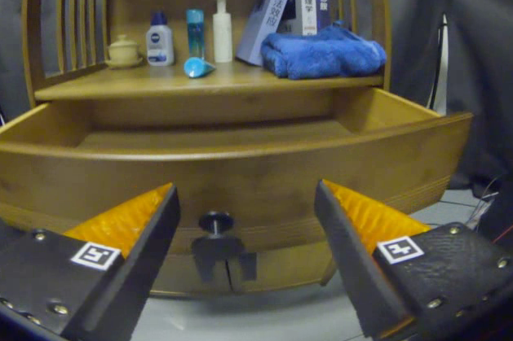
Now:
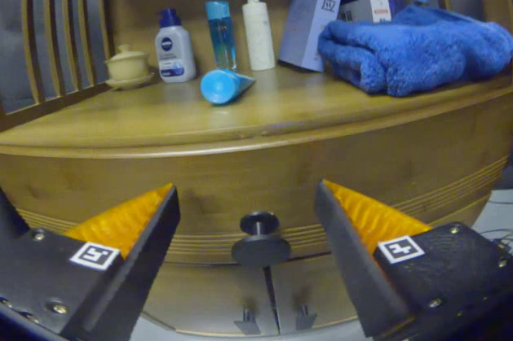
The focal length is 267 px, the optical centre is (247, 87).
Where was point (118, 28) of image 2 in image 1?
[116, 21]
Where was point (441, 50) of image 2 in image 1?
[321, 56]
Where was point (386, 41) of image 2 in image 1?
[289, 49]
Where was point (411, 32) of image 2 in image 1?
[307, 44]
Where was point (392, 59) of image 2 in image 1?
[289, 58]
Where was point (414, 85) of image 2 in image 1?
[301, 73]
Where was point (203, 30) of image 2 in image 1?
[182, 29]
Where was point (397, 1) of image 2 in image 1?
[323, 21]
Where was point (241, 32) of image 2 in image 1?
[210, 34]
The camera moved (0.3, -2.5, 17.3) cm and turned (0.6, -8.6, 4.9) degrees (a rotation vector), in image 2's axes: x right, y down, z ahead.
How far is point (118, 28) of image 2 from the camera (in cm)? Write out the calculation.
Match in image 1: (116, 21)
Lens distortion: too large to triangulate
Depth: about 49.5 cm
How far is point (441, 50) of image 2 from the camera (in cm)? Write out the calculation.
Match in image 1: (321, 56)
Lens distortion: too large to triangulate
Depth: about 16.2 cm
